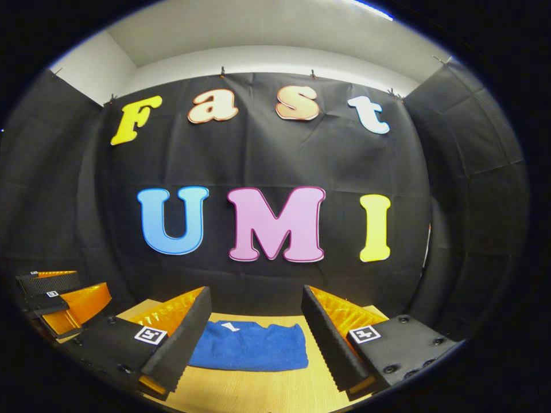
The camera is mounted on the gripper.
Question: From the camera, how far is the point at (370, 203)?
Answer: Around 71 centimeters

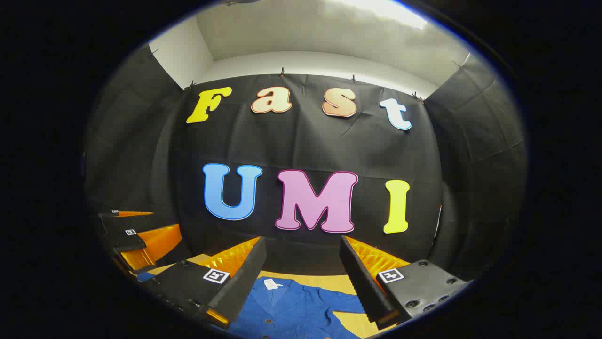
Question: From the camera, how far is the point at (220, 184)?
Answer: Around 66 centimeters

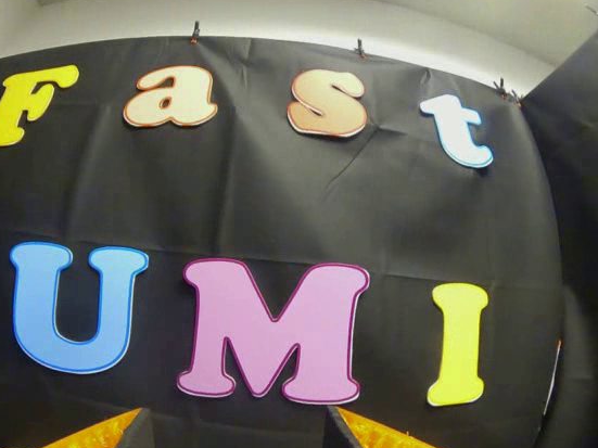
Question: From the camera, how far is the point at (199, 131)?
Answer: Around 77 centimeters

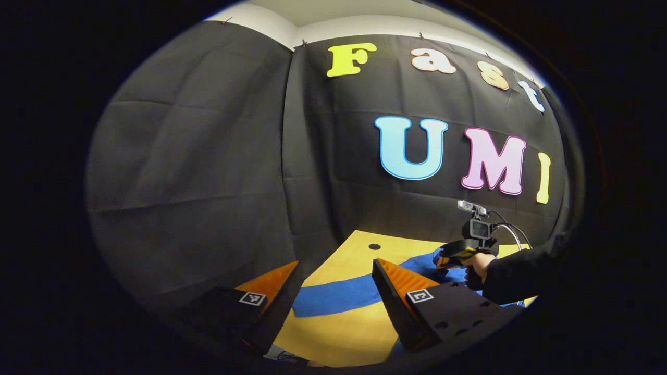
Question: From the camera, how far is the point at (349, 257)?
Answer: Around 57 centimeters

